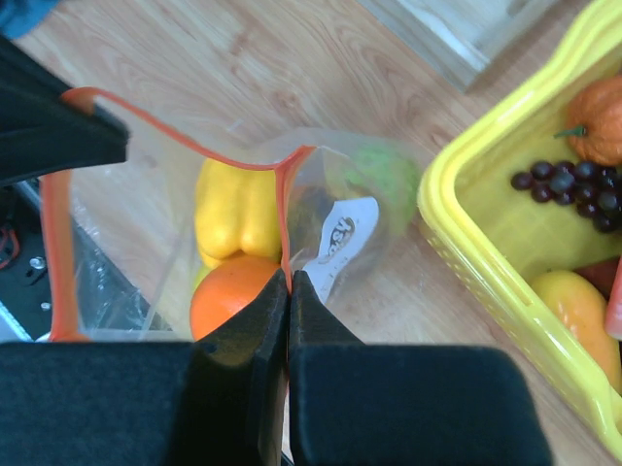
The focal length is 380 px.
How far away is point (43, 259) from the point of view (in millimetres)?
438

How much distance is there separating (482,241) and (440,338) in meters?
0.263

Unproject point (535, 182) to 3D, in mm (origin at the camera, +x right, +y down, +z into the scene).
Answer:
(229, -49, 377)

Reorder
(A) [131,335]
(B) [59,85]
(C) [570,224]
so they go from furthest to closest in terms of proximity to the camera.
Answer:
(A) [131,335]
(C) [570,224]
(B) [59,85]

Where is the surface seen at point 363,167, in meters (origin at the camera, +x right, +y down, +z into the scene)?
(0.058, -0.066, 0.396)

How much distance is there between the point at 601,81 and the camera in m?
0.335

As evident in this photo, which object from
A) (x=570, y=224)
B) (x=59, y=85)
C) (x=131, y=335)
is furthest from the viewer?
(x=131, y=335)

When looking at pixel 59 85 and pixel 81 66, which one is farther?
pixel 81 66

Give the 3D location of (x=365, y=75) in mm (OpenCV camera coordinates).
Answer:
(64, -173, 419)

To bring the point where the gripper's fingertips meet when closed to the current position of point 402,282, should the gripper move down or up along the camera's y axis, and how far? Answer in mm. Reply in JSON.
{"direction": "down", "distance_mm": 37}

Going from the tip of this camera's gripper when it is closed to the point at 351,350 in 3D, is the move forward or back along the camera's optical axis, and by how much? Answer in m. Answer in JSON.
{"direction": "back", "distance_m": 0.115}

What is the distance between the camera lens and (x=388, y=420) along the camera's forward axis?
30 mm

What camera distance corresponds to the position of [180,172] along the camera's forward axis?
43.4 cm

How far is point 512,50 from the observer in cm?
40.4

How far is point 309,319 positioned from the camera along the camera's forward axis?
0.093 meters

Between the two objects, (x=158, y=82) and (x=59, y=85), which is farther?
(x=158, y=82)

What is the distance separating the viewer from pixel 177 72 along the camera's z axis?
44.1 cm

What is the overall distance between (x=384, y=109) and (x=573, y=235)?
236mm

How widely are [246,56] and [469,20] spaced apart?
25.0 centimetres

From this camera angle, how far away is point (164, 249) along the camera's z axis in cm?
43.0

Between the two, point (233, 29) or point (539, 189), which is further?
point (233, 29)

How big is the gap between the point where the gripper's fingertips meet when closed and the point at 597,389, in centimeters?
13.6

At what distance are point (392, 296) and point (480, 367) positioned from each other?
0.382 metres

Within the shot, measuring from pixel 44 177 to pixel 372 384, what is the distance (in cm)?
19.2

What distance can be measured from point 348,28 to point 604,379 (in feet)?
1.319

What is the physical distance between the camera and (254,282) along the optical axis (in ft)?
0.706

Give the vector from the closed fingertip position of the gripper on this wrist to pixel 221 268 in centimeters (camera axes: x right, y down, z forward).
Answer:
(-4.6, 0.3, 7.9)
